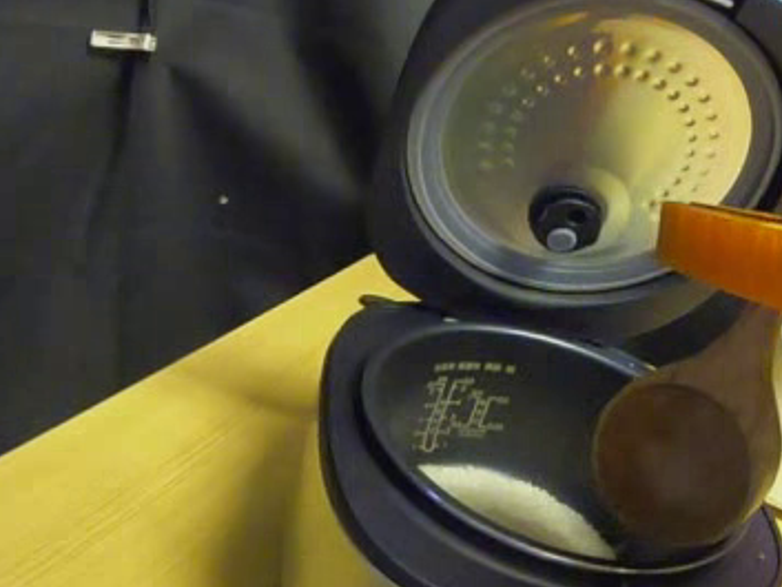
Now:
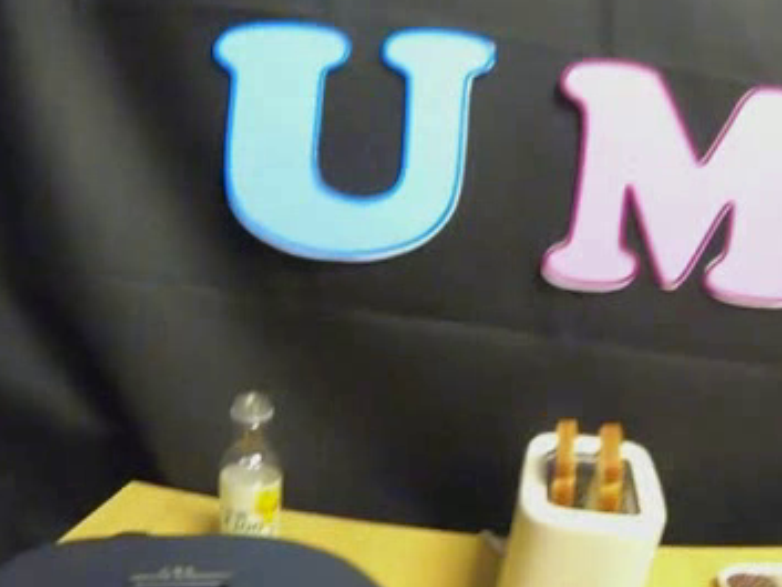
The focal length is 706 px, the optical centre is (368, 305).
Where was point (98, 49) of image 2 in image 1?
out of view
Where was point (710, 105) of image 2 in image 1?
out of view
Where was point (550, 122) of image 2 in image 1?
out of view
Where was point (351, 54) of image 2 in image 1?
out of view
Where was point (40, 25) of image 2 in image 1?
out of view
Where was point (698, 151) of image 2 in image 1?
out of view
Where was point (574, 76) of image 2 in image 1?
out of view
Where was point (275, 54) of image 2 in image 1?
out of view
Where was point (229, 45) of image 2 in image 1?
out of view
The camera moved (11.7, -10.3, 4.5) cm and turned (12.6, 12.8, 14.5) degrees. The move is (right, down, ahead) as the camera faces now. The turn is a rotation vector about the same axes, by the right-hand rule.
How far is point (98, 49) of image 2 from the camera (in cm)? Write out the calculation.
In image 1: out of view, so can't triangulate
Estimated depth ≈ 82.7 cm
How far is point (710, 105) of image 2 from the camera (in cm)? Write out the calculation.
In image 1: out of view, so can't triangulate
Estimated depth ≈ 76.6 cm
